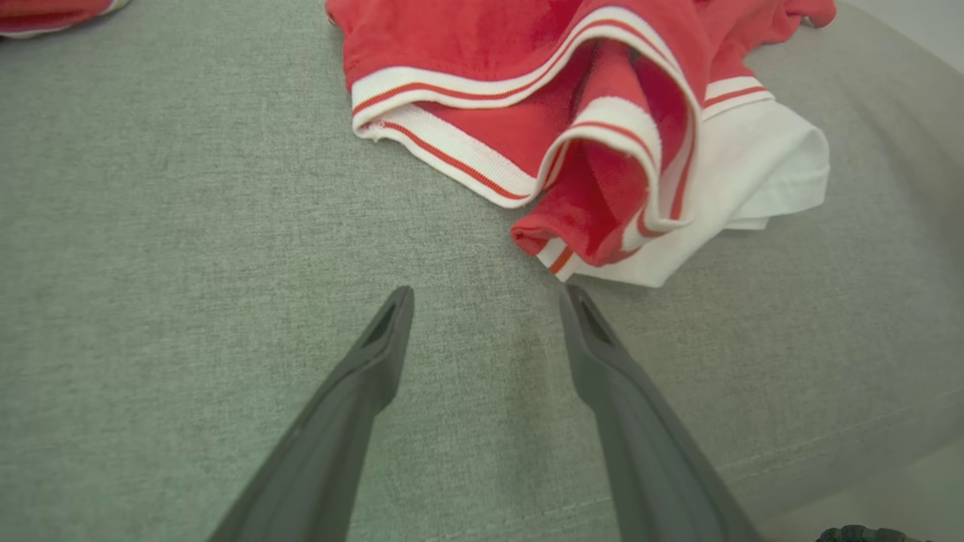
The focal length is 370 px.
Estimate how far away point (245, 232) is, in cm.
12.8
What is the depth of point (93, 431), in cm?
10.0
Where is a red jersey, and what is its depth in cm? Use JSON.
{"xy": [483, 46], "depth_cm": 16.9}
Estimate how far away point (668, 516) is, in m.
0.056
